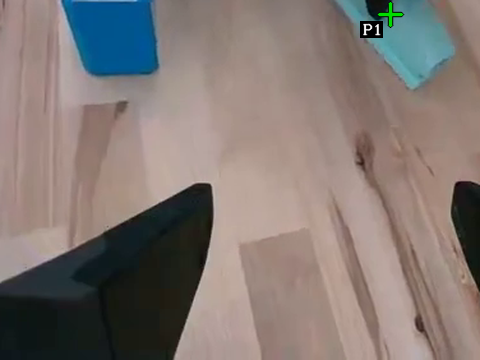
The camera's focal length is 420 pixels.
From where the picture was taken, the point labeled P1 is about 0.324 m away.
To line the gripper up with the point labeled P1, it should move 0.057 m to the right and 0.028 m up.
